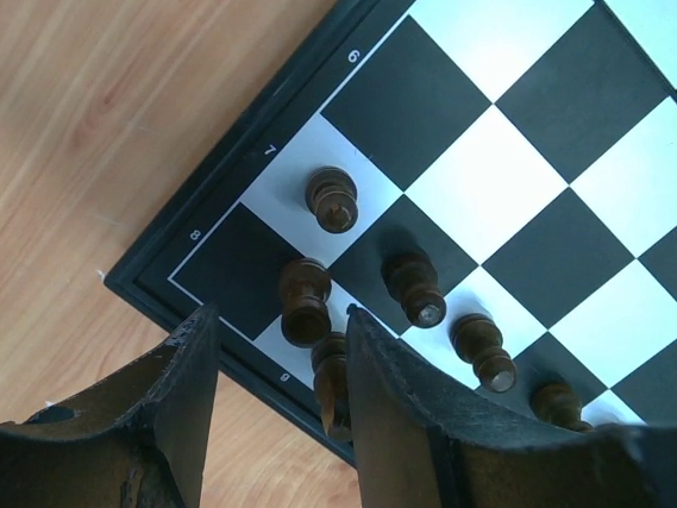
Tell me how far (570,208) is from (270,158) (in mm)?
93

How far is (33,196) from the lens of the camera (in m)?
0.169

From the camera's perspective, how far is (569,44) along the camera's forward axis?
0.485 ft

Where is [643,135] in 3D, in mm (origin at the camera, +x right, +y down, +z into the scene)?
(89, -35, 159)

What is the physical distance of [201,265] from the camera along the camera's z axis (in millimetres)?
162

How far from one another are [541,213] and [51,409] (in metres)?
0.145

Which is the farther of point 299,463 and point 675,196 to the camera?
point 299,463

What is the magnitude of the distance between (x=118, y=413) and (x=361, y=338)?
0.197ft

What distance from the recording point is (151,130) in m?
0.165

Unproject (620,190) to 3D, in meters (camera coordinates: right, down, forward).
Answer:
(0.085, -0.019, 0.165)

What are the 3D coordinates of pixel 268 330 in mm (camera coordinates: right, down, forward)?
(-24, 26, 173)

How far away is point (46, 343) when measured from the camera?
190 mm

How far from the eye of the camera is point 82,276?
0.181 metres

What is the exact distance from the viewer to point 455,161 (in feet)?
0.515

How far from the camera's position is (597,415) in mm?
197

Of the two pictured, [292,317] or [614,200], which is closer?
[292,317]

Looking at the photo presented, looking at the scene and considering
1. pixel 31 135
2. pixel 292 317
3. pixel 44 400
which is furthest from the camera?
pixel 44 400

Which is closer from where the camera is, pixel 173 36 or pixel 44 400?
pixel 173 36

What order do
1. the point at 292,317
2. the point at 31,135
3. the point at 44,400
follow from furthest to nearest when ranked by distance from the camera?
1. the point at 44,400
2. the point at 31,135
3. the point at 292,317

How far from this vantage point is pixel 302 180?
0.155 meters

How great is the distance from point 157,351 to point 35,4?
0.120 metres

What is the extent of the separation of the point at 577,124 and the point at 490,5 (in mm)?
43
